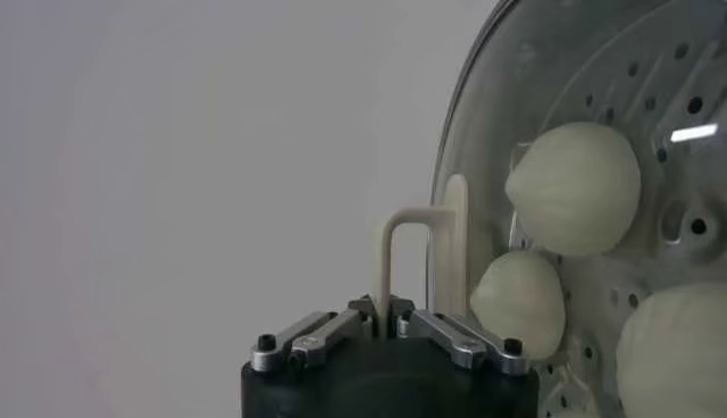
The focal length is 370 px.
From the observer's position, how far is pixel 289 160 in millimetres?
501

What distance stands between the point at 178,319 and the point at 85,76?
0.34 meters

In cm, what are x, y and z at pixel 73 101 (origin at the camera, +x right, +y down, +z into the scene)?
(-38.1, -14.2, 48.3)

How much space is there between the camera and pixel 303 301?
504mm

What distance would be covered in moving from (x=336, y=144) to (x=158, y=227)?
0.26m

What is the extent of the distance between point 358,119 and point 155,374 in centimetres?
43.8

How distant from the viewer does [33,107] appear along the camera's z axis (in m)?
0.48

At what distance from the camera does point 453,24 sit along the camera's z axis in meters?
0.48

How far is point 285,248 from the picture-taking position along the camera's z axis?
1.650 feet

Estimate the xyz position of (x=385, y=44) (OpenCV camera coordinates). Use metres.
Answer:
(0.026, -0.215, 0.483)

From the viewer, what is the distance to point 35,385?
49.7 cm

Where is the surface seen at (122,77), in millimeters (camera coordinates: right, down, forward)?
(-315, -172, 480)

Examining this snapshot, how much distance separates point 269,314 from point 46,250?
0.31 meters

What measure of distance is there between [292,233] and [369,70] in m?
0.24

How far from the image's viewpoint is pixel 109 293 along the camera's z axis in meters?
0.50

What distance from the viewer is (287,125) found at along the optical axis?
1.630ft

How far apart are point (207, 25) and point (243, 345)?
1.386ft

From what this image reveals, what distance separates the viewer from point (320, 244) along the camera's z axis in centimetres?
50.3
